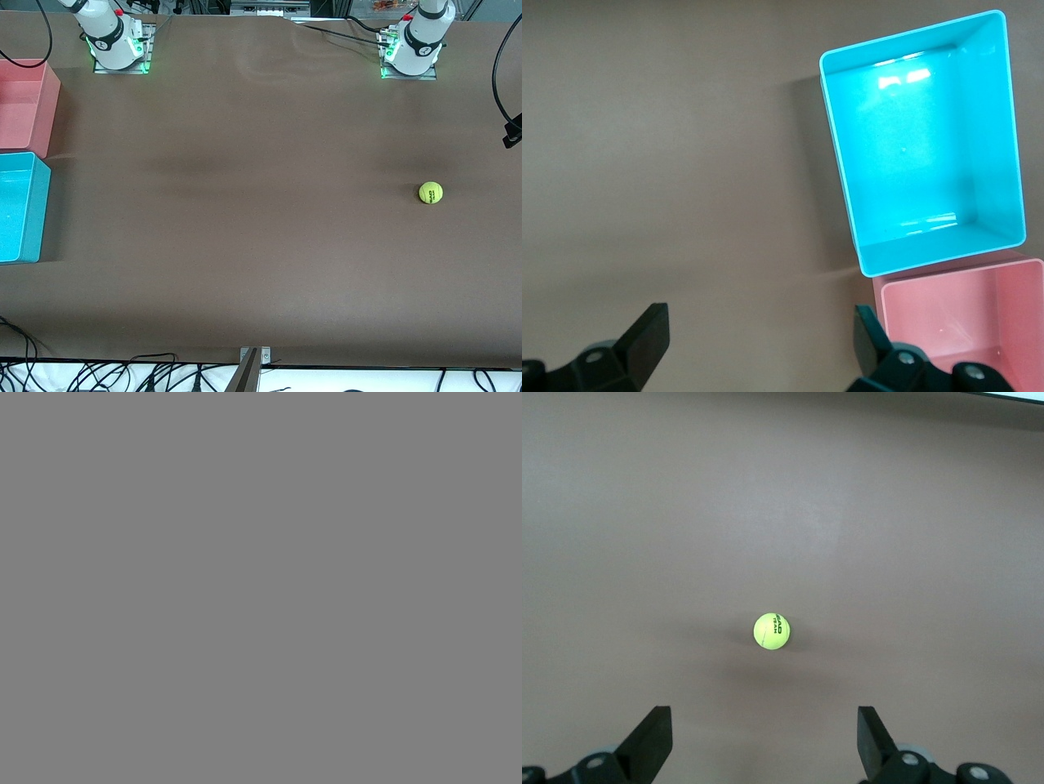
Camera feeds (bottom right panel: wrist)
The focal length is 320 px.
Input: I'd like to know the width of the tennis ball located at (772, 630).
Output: roughly 6.7 centimeters
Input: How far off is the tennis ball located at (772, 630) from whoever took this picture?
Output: Its depth is about 55.2 centimeters.
